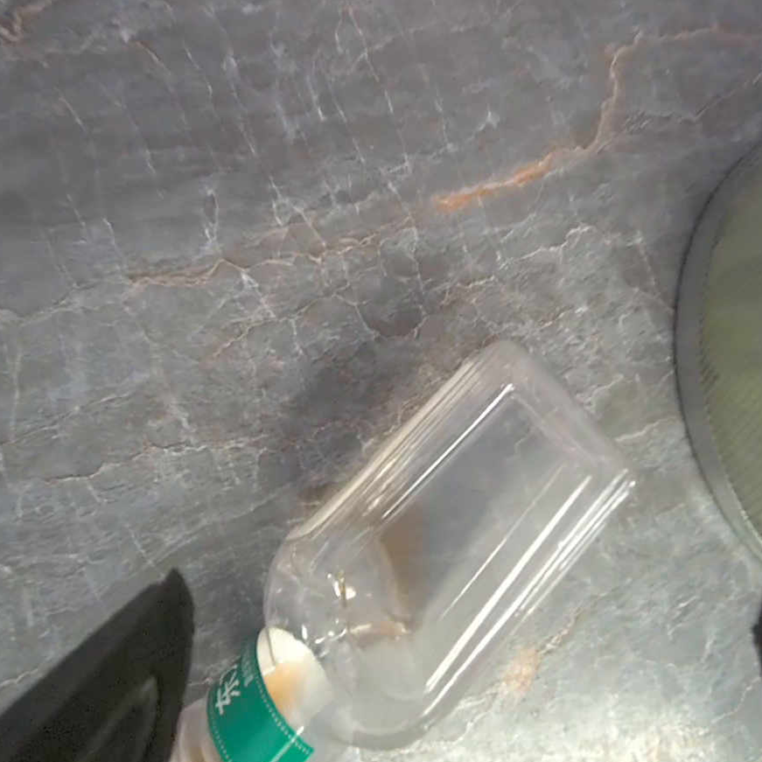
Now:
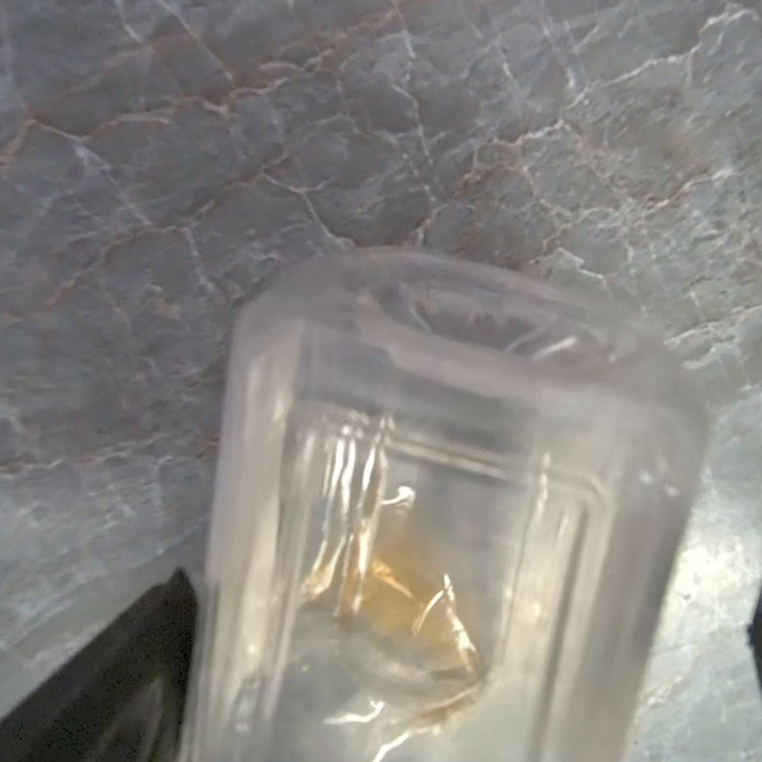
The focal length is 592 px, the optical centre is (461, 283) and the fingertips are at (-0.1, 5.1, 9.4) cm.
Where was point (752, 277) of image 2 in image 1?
[600, 369]
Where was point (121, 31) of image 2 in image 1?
[273, 219]
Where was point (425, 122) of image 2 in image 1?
[421, 273]
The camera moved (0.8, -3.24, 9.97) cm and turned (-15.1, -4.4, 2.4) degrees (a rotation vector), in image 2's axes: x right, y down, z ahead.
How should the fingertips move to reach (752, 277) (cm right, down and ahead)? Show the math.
Match in image 1: (600, 369)
Lens distortion: small
With the camera's turn undone = (600, 369) rotated by (15.1, 4.4, -2.4) degrees = (649, 205)
Shift in x = 649 - 752 = -103 px
Pixels from centre = 649 - 461 = 188 px
Depth = (focal length × move right - pixels from centre × move ahead) / shift = (592 × 0.8 - 188 × 9.97) / (-103) = (473.6 - 1874.36) / (-103) = -1400.76 / (-103) = 13.6 cm
Right of the camera = (x - centre x) × depth / focal length = (752 - 461) × 13.6 / 592 = 6.7 cm
Down from the camera = (y - centre y) × depth / focal length = (277 - 283) × 13.6 / 592 = -0.1 cm
From the fingertips = (right, down, depth) - fingertips = (6.7, -0.1, 13.6) - (-0.1, 5.1, 9.4) = (6.8, -5.2, 4.2) cm
Would the fingertips close on that exact spot? no
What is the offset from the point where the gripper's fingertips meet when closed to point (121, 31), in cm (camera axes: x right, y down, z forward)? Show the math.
Match in image 1: (273, 219)
Lens distortion: small
With the camera's turn undone = (273, 219) rotated by (15.1, 4.4, -2.4) degrees = (306, 63)
Shift in x = 306 - 121 = 185 px
Pixels from centre = 306 - 461 = -155 px
Depth = (focal length × move right - pixels from centre × move ahead) / shift = (592 × 0.8 - (-155) × 9.97) / 185 = (473.6 - (-1545.35)) / 185 = 2018.95 / 185 = 10.9 cm
Right of the camera ≈ -6.3 cm
Down from the camera ≈ -4.4 cm
From the fingertips = (right, down, depth) - fingertips = (-6.3, -4.4, 10.9) - (-0.1, 5.1, 9.4) = (-6.2, -9.5, 1.5) cm
Would the fingertips close on that exact spot? no
